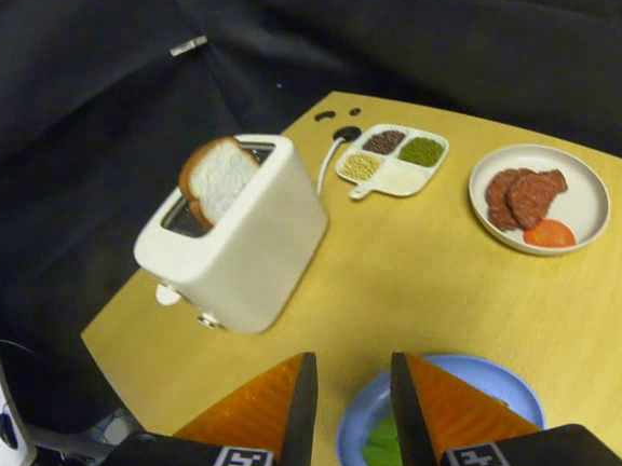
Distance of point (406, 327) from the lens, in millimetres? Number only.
390
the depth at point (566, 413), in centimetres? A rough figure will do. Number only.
25
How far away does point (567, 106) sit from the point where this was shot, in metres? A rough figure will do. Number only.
0.47
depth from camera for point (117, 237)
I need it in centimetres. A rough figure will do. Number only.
87
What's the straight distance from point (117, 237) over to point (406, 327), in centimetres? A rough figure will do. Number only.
82
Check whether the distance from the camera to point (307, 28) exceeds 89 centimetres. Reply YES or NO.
NO
